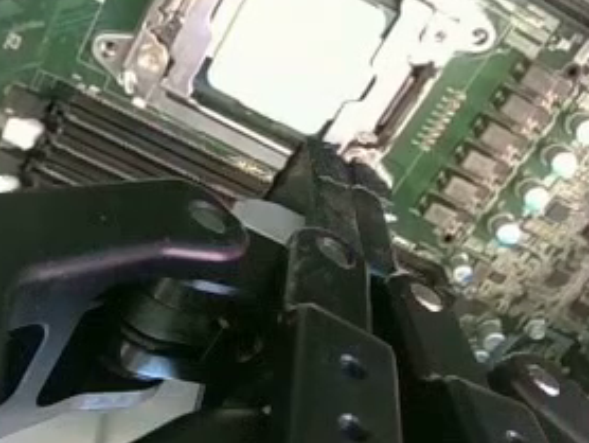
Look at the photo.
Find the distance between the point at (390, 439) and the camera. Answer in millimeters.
83
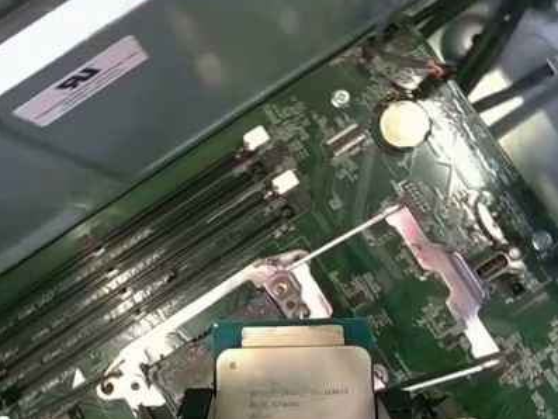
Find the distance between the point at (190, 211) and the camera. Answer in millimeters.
227
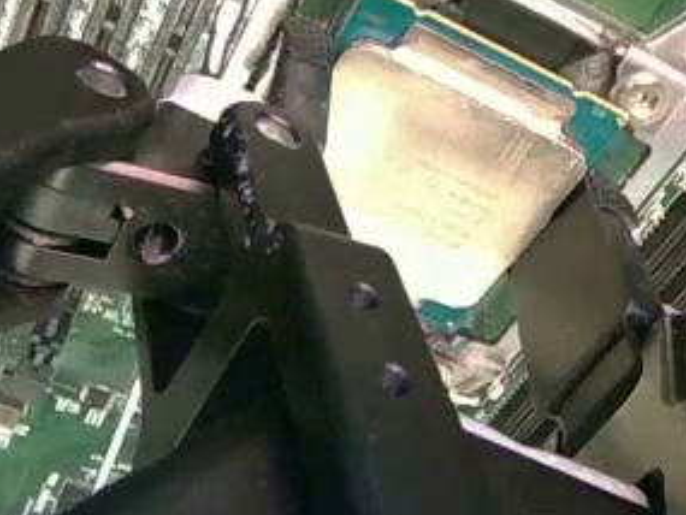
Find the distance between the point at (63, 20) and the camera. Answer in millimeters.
150
